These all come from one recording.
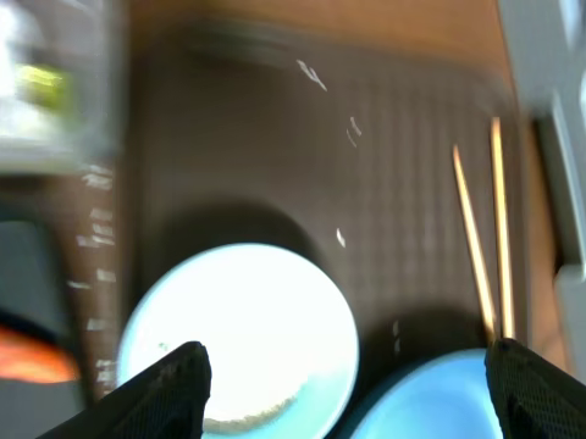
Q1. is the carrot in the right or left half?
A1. left

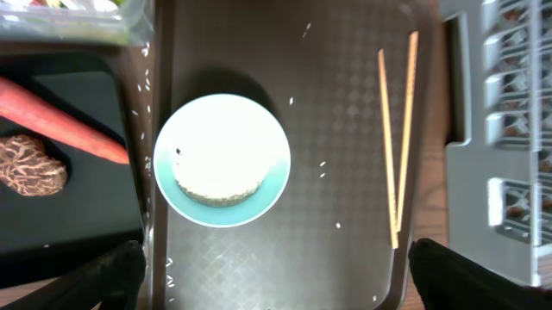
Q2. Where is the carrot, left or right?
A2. left

